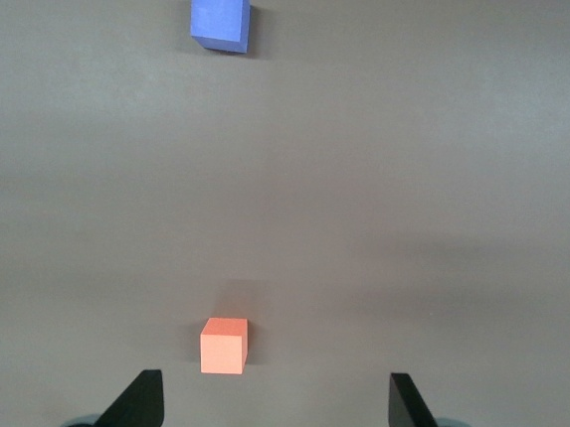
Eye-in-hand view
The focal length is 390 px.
Operator question: how far should I jog the arm left/right and up/down to center on the blue block at (219, 27)?
left 8.9 cm and up 28.0 cm
In the left-right direction, how far is the orange block at (224, 335) from the fingers?
left 10.4 cm
From the camera, how far is the orange block at (224, 335)?
56.6 cm
Would the hand remain short of the blue block at (219, 27) following a 60 cm forward move along its axis? (yes/no)
no
